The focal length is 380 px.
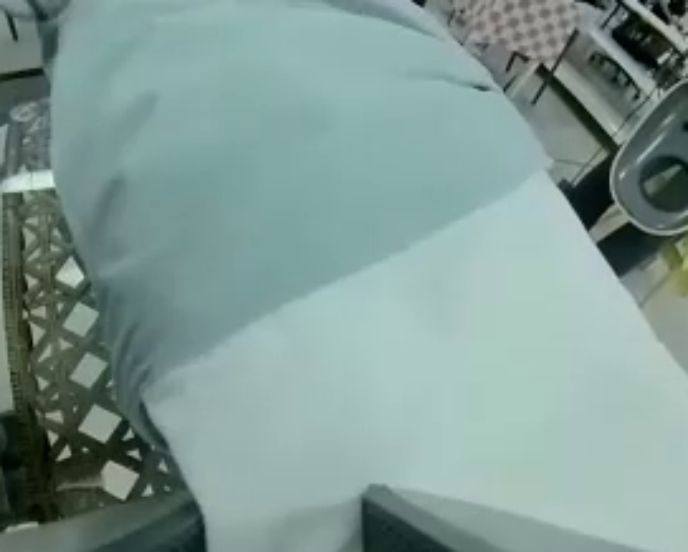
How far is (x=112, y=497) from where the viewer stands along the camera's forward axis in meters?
0.187

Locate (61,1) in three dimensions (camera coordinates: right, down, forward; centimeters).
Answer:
(-15.3, -16.0, 15.7)

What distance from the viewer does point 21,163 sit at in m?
0.273

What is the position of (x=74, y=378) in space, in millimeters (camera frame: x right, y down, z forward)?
(-181, 68, 214)

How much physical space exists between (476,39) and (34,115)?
2.314m

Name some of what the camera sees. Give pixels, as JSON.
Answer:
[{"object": "bare white pillow", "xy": [428, 388]}, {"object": "pillowcase", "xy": [251, 110]}]

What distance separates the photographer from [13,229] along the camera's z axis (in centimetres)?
24.4

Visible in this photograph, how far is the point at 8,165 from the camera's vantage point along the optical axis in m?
0.266

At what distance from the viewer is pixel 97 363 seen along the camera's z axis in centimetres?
22.6

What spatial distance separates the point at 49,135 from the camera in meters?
0.299

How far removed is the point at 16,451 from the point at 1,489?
1.04 inches

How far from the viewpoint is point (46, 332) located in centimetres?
22.0

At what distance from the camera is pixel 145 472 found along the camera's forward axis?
0.203 meters

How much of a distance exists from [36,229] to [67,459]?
0.610 ft
